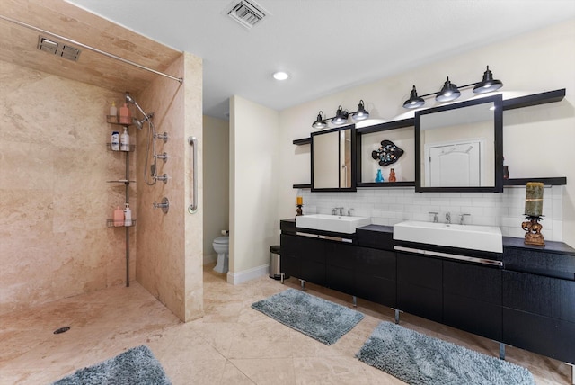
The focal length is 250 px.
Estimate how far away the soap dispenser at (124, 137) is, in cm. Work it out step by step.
Edges: (124, 126), (125, 151)
True size ~ 29.7 cm
Size in the image = sqrt((125 - 124)**2 + (151 - 126)**2) = 25 px
Distance = focal length * true size / size in the image = 250 * 29.7 / 25 = 297.0 cm
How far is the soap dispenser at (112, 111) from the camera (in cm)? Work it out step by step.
Edges: (112, 100), (112, 123)
True size ~ 26.4 cm
Size in the image = 123 - 100 = 23 px
Distance = focal length * true size / size in the image = 250 * 26.4 / 23 = 287.0 cm
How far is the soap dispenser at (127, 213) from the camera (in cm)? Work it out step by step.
Edges: (127, 203), (128, 226)
True size ~ 27.0 cm
Size in the image = sqrt((128 - 127)**2 + (226 - 203)**2) = 23 px
Distance = focal length * true size / size in the image = 250 * 27.0 / 23 = 293.5 cm
